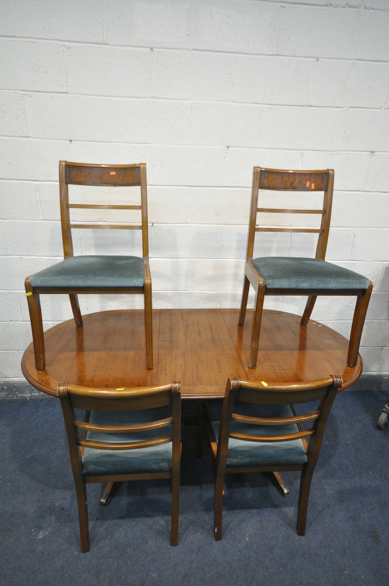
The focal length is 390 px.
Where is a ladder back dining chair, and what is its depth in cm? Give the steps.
Pixel: (93, 264)
Edge pixels: (42, 370), (116, 166)
Span in pixels = √((116 − 42)² + (370 − 166)²) = 217 px
Actual span ≈ 99.1 cm
Distance from the camera = focal length × actual span ÷ span in pixels = 390 × 99.1 ÷ 217 = 178.1 cm
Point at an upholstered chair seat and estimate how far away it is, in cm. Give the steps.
Pixel: (306, 274)
Edge pixels: (252, 263), (369, 281)
Span in pixels = √((369 − 252)² + (281 − 263)²) = 118 px
Actual span ≈ 54.5 cm
Distance from the camera = focal length × actual span ÷ span in pixels = 390 × 54.5 ÷ 118 = 180.1 cm
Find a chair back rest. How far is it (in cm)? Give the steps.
Pixel: (279, 398)
Edge pixels: (221, 416), (331, 405)
Span in pixels = √((331 − 221)² + (416 − 405)²) = 111 px
Actual span ≈ 40.1 cm
Distance from the camera = focal length × actual span ÷ span in pixels = 390 × 40.1 ÷ 111 = 140.9 cm
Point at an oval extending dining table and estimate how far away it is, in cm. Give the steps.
Pixel: (188, 353)
Edge pixels: (24, 355), (359, 355)
Span in pixels = 359 − 24 = 335 px
Actual span ≈ 171.0 cm
Distance from the camera = focal length × actual span ÷ span in pixels = 390 × 171.0 ÷ 335 = 199.1 cm
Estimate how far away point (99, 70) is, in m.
2.092
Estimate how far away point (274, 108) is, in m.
2.229
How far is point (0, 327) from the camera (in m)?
2.511
